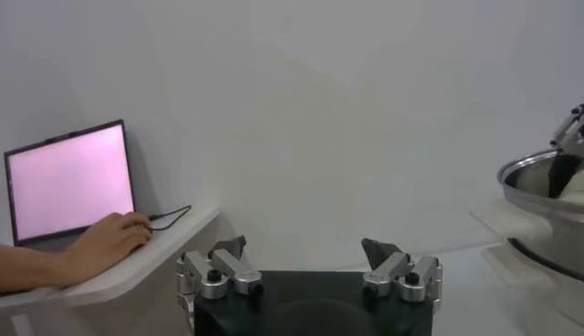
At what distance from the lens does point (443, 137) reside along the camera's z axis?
1.995 feet

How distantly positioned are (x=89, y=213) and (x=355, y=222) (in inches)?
24.31

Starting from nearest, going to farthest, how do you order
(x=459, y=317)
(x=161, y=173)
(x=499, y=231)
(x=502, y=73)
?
(x=499, y=231) < (x=459, y=317) < (x=502, y=73) < (x=161, y=173)

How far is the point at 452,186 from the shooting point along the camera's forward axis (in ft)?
2.046

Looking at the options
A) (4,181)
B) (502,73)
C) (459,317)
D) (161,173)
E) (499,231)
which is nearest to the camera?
(499,231)

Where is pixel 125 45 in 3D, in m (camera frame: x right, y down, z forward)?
(-0.383, -0.283, 0.679)

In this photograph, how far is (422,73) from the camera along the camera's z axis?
59.2 centimetres

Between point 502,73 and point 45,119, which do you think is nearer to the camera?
point 502,73

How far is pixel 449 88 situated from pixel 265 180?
0.424 meters

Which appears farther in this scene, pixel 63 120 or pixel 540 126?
pixel 63 120

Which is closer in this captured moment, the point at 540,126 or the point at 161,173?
the point at 540,126

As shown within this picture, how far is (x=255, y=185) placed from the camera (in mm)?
686

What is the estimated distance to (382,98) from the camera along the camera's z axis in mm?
612

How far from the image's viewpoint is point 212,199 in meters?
0.709

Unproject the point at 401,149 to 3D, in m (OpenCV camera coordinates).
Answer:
(0.226, -0.042, 0.625)

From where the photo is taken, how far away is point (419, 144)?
0.618 m

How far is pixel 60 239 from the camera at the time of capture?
2.347 ft

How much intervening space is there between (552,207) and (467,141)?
355 millimetres

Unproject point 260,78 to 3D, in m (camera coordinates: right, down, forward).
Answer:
(-0.071, -0.195, 0.643)

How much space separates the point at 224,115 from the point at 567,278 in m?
0.609

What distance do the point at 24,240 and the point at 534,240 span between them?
1017mm

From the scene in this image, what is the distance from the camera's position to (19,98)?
75.0 cm

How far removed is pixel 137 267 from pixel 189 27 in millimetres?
497
